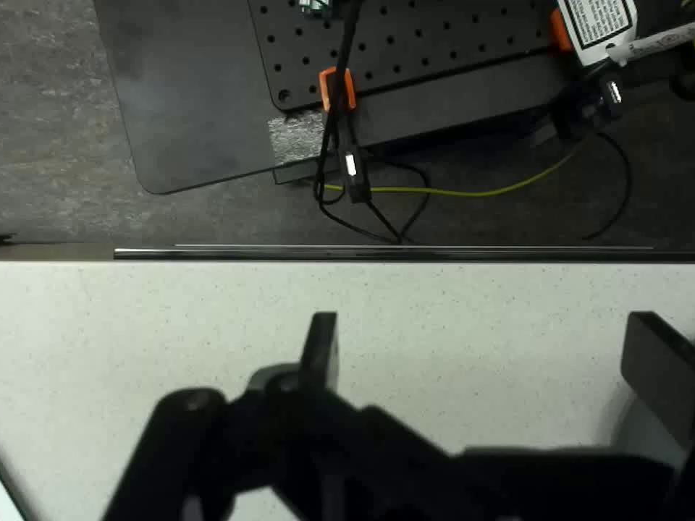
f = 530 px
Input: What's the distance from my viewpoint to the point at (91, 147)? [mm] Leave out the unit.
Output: 1335
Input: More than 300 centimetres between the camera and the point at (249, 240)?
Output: Nope.
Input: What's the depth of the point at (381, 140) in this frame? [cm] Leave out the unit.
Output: 48.3
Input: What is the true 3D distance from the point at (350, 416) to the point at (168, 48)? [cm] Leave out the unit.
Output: 47.6
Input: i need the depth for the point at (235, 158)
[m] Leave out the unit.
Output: 0.492
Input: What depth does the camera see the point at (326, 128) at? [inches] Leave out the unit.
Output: 17.8
